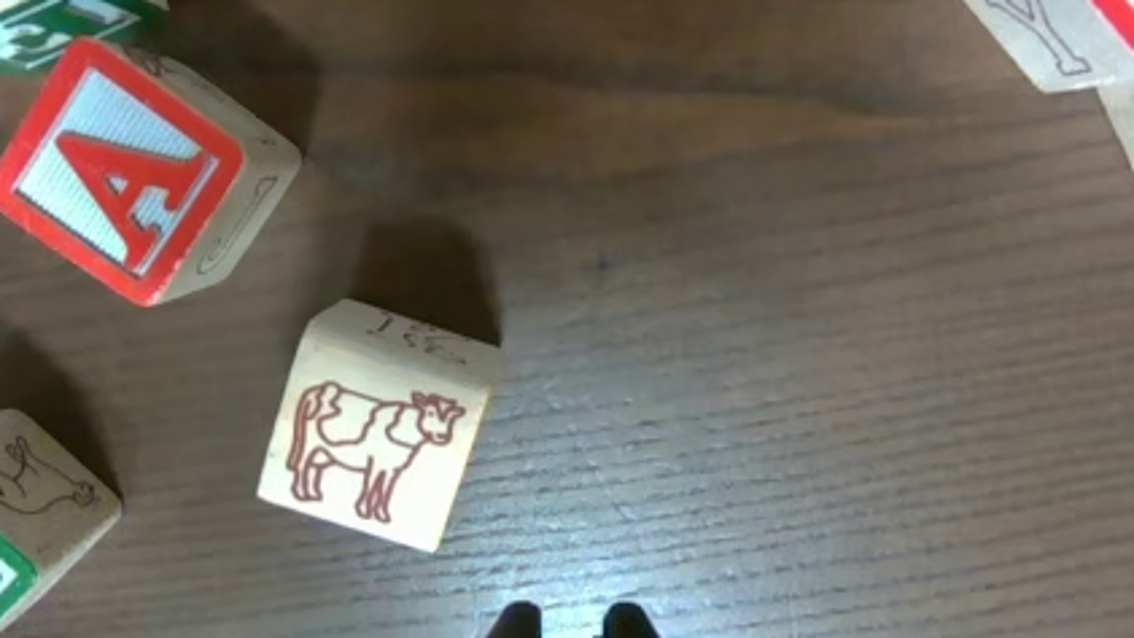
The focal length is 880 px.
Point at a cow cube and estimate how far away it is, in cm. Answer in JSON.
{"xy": [391, 380], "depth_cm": 13.4}
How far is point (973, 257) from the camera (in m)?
0.162
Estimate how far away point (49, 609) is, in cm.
17.3
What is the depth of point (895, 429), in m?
0.168
